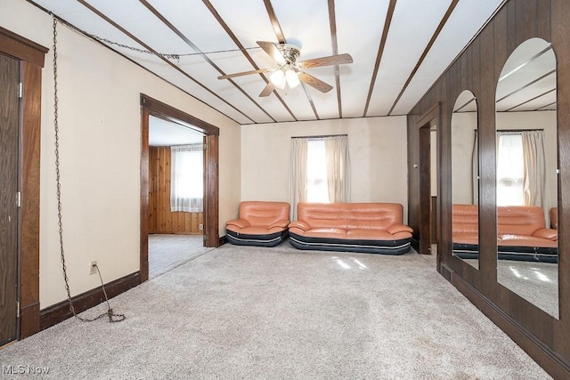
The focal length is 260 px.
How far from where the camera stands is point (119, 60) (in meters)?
2.78

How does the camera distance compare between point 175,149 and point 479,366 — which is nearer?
point 479,366

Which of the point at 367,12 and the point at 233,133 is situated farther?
the point at 233,133

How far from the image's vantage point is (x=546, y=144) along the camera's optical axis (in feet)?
5.71

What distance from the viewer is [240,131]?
6027 mm

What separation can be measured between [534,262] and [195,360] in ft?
8.00

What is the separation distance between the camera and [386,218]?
4938 mm

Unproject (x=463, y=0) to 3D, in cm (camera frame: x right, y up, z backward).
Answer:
(135, 144, -194)

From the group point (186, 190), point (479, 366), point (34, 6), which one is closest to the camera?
point (479, 366)

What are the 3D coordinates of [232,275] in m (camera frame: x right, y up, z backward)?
(-0.69, -1.12, -3.35)

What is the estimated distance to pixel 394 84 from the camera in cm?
361

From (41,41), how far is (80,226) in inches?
61.8

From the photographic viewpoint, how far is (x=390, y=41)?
2.50m

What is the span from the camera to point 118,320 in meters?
2.18

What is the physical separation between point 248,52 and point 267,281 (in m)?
2.61

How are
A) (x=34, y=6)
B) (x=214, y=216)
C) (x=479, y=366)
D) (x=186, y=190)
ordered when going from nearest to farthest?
(x=479, y=366)
(x=34, y=6)
(x=214, y=216)
(x=186, y=190)

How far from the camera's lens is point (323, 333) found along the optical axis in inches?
78.4

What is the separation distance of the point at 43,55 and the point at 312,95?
3.15m

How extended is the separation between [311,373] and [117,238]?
239 cm

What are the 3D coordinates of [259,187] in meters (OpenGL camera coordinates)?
(-0.59, 0.06, -5.96)

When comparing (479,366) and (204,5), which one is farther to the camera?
(204,5)

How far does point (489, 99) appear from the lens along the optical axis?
2.21 m

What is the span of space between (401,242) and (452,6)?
3.30m
